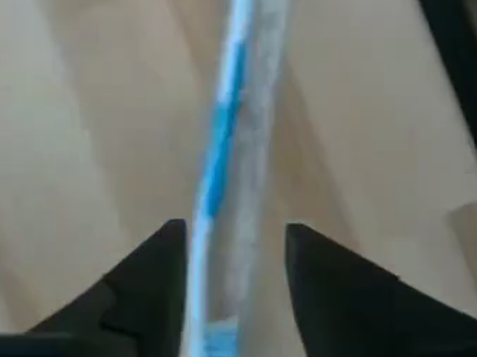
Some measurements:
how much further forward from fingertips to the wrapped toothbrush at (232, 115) 103 millimetres
